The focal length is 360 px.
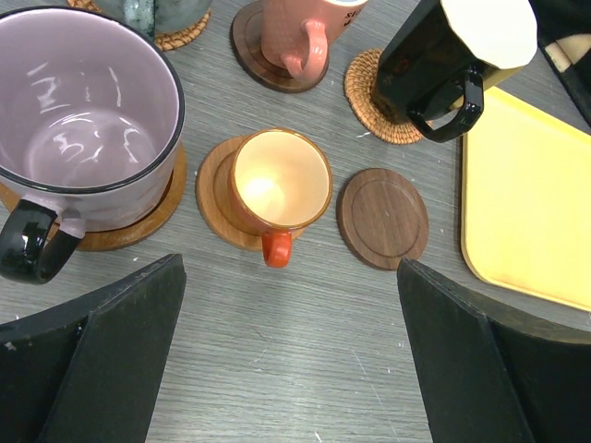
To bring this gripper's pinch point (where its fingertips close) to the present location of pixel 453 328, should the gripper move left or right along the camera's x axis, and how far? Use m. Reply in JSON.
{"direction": "right", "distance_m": 0.045}

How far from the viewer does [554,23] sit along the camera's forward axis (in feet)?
1.476

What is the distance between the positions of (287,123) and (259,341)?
17.3 cm

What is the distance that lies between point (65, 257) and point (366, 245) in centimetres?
20.6

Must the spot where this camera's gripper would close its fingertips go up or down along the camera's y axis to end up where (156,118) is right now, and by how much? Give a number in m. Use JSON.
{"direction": "up", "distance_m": 0.076}

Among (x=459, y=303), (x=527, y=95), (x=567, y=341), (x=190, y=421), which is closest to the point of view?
(x=567, y=341)

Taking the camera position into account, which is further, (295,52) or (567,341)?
(295,52)

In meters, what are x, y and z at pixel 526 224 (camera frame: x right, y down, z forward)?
(0.244, 0.002, 0.378)

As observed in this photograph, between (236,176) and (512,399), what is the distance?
17.0cm

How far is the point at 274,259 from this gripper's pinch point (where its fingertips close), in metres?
0.064

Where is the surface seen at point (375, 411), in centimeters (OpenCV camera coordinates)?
(6.0, 14.1, 26.8)

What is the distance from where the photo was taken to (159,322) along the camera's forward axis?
12.1cm

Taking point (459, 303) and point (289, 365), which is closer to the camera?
point (459, 303)

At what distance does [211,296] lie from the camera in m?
0.244

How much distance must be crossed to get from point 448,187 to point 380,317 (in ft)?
0.491

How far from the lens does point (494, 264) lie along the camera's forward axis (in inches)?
13.61

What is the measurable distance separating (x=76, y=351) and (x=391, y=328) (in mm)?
255

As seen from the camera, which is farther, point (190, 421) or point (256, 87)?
point (256, 87)

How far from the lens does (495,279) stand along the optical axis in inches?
13.43

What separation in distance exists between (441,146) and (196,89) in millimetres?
240

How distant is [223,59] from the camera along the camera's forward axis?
29.3 cm

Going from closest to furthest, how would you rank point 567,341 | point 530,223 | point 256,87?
point 567,341, point 256,87, point 530,223

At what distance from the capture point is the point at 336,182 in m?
0.304

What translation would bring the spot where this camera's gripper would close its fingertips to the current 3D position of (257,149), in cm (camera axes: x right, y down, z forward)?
(-2.1, -6.0, 6.7)

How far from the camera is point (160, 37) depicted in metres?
0.268

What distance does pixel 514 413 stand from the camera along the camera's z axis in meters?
0.072

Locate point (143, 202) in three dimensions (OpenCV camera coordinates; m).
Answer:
(-0.082, -0.011, 0.194)
